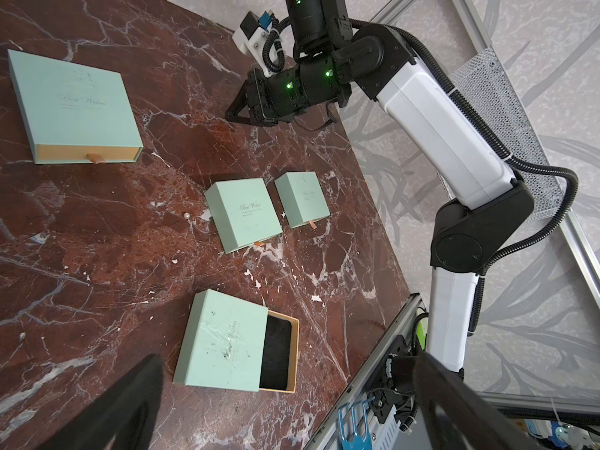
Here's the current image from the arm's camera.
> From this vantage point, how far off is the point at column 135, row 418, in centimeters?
Approx. 8 cm
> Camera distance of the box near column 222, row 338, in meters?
Approx. 0.28 m
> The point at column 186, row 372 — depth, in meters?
Approx. 0.25 m
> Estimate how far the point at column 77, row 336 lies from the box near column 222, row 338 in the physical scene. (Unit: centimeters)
Approx. 13 cm
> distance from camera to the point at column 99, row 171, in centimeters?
Approx. 27 cm
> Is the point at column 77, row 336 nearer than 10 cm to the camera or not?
No
